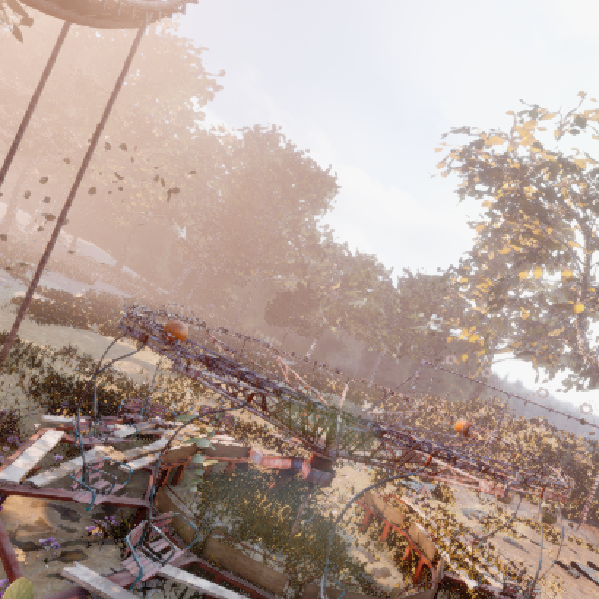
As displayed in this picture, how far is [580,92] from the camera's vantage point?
2734 cm

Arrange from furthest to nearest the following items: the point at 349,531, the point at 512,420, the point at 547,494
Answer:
the point at 512,420
the point at 349,531
the point at 547,494

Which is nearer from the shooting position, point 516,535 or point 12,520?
point 12,520

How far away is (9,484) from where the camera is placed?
327 inches

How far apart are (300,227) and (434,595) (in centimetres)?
6948

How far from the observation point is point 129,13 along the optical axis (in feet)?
49.4

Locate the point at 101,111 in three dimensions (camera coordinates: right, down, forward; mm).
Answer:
(-21863, -21062, 58287)

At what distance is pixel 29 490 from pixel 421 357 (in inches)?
2399

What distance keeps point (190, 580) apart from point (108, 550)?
2.46 metres

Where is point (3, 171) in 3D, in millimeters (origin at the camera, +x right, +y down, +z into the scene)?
(-8804, -3792, 15852)

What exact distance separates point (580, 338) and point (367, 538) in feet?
103

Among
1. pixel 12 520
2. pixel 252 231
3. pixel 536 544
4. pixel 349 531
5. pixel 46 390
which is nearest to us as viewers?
pixel 12 520

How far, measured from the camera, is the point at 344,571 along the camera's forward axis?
10167 mm

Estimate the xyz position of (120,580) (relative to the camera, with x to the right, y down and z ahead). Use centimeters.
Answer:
(-244, 395, 666)

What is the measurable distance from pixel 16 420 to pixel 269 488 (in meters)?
6.40

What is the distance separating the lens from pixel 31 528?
371 inches

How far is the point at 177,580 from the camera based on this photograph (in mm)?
7009

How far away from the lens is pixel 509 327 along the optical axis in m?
55.3

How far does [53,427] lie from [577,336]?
122 ft

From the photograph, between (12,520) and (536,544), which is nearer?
(12,520)

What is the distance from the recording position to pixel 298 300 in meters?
54.0

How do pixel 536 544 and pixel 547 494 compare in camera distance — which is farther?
pixel 536 544

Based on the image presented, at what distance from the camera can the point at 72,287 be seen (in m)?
50.4
